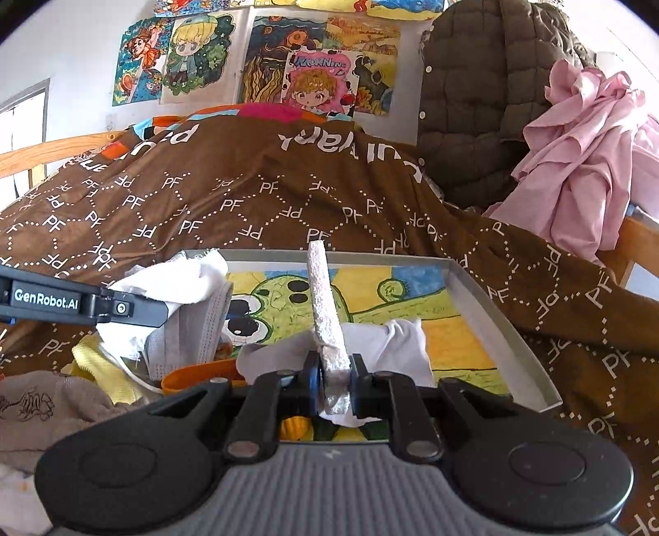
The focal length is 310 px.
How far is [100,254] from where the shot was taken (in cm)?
34.0

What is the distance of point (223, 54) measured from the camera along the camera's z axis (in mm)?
806

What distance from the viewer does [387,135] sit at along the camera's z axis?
38.42 inches

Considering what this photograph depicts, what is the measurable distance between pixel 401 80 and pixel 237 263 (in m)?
0.934

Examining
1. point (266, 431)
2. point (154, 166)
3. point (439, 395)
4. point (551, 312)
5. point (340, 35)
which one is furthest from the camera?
point (340, 35)

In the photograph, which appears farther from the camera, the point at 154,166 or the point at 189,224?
the point at 154,166

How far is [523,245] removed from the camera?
0.351 meters

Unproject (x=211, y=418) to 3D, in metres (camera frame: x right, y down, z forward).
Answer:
(-0.030, 0.032, 0.066)

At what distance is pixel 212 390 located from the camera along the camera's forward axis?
0.263 feet

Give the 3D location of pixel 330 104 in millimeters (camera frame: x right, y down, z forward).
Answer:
(-10, -625, 920)

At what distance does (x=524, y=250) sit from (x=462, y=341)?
0.173m

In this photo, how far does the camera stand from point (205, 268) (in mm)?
196

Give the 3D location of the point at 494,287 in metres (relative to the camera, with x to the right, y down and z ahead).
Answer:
(0.203, 0.001, 0.347)

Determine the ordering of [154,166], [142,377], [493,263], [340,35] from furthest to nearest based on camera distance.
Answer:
[340,35], [154,166], [493,263], [142,377]

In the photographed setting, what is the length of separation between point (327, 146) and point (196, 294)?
0.467m

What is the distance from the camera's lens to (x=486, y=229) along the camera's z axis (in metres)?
0.414

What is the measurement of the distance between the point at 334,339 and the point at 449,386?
5.9cm

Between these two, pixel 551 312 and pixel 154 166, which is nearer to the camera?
pixel 551 312

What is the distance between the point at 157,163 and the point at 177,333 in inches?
18.45

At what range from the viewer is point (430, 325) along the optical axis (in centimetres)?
31.0

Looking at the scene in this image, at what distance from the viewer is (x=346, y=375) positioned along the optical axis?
0.392 ft

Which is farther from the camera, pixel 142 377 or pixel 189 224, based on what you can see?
pixel 189 224

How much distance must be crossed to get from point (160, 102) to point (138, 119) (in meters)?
0.122
